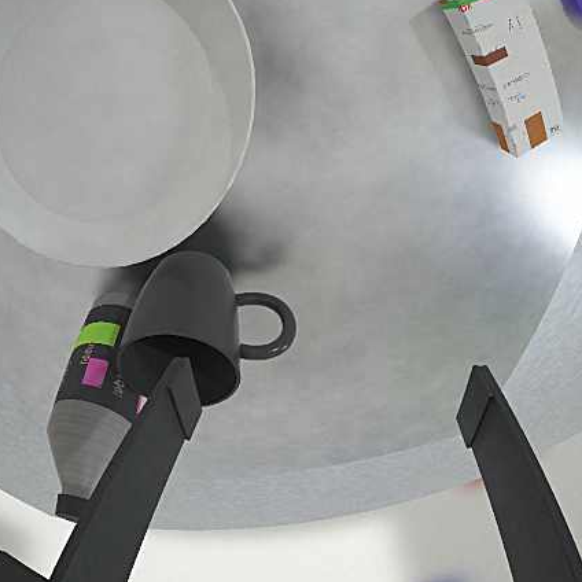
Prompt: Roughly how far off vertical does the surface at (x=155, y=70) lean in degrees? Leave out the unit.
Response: 90

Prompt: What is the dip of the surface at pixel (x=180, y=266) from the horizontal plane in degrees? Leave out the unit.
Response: 82

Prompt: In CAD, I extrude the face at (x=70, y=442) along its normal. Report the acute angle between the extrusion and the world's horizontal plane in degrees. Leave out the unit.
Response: 29

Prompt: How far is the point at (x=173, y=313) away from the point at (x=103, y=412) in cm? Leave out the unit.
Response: 8.3

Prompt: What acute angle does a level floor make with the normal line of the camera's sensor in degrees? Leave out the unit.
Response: 50

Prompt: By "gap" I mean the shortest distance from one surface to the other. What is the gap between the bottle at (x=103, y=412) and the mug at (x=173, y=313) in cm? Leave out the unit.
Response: 0.9

